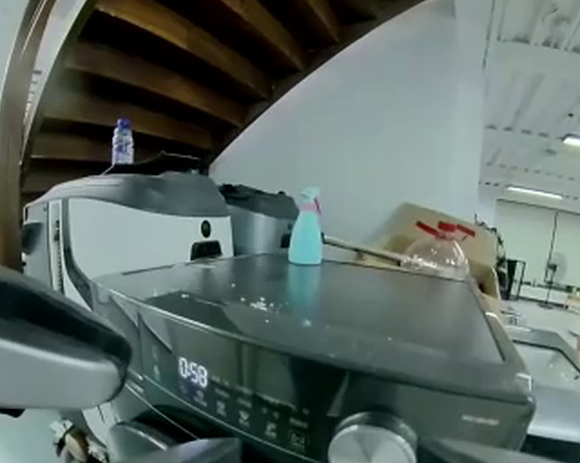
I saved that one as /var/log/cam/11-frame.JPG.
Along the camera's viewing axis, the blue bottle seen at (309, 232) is 26.3 inches out.
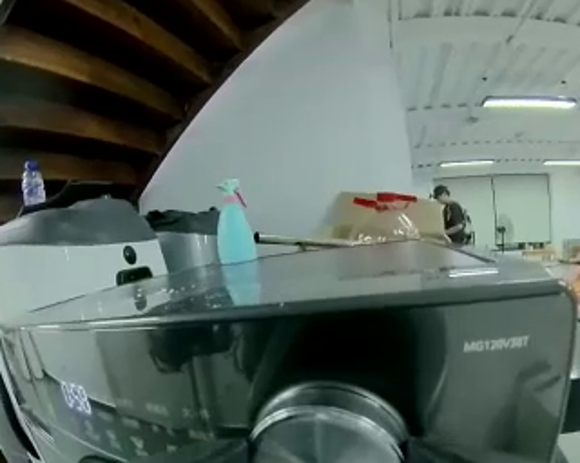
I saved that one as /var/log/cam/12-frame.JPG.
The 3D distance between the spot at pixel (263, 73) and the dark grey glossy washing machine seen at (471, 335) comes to 75.3 inches.
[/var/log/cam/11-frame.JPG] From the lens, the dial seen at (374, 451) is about 5.3 inches away.
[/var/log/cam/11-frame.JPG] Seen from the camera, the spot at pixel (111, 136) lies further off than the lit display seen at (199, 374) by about 54.2 inches.
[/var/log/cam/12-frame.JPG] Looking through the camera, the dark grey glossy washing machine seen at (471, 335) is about 3.1 inches away.
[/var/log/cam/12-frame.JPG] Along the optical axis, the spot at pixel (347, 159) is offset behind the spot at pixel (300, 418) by 61.0 inches.
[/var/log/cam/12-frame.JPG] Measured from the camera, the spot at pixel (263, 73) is 66.2 inches away.
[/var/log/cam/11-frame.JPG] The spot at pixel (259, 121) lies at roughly 76.2 inches from the camera.
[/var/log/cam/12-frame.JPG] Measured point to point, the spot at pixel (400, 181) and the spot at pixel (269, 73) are 43.1 inches apart.
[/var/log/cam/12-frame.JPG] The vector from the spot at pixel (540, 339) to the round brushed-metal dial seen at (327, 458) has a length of 3.6 inches.
